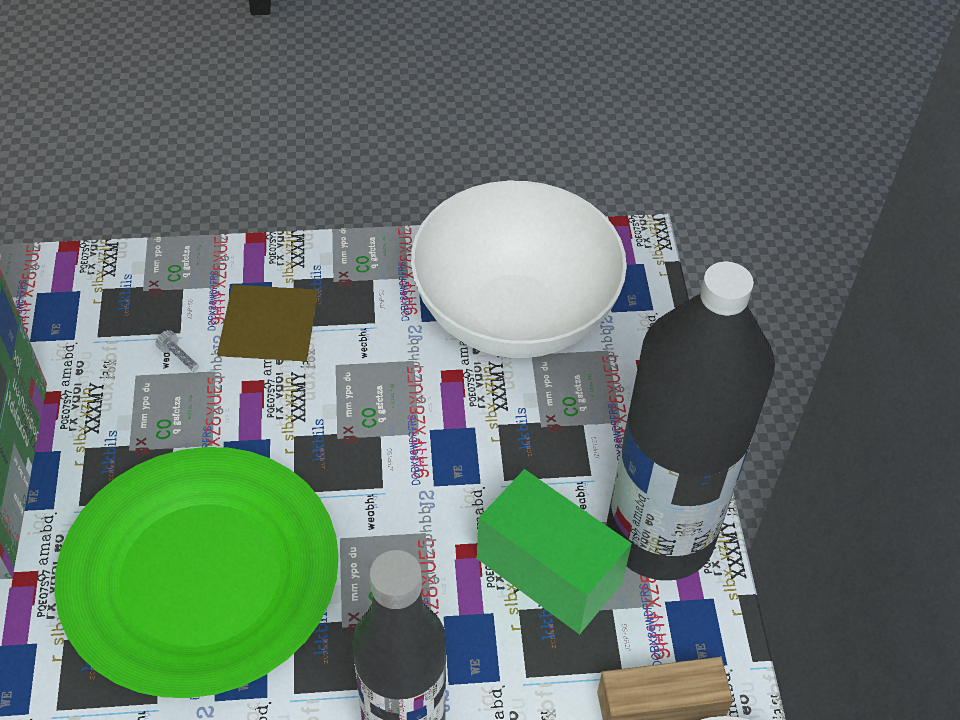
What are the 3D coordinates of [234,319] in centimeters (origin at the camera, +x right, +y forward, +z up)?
(-21.7, 117.7, 3.6)

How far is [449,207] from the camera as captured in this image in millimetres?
1184

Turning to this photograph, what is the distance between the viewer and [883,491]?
1.348 meters

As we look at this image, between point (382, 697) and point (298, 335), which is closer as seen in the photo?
point (382, 697)

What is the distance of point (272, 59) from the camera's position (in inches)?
101.66

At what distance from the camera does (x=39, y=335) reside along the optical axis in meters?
1.167

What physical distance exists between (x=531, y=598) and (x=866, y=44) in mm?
1961

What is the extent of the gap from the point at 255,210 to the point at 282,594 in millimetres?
1420

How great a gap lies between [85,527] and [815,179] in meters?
1.726

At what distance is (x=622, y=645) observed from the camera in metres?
1.005

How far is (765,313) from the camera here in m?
2.232

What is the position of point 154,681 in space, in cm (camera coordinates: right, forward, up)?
(-23.6, 96.2, -23.3)

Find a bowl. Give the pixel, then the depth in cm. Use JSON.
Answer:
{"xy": [518, 267], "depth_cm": 122.0}

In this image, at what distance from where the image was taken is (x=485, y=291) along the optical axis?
120.4 cm

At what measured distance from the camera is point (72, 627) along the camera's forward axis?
98.4cm

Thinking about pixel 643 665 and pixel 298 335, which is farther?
pixel 298 335

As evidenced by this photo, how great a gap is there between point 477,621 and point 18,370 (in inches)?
16.25

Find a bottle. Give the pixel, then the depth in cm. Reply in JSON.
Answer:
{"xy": [399, 646], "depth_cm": 81.7}

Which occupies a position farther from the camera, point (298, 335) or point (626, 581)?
point (298, 335)
